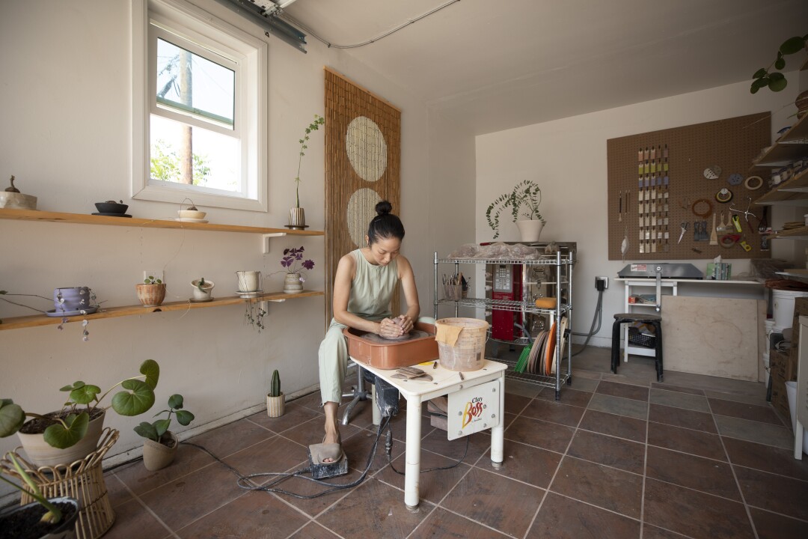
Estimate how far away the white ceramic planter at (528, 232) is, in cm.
379.9
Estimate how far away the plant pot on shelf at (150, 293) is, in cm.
172.2
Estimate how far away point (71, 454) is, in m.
1.247
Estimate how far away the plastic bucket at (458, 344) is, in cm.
158.5
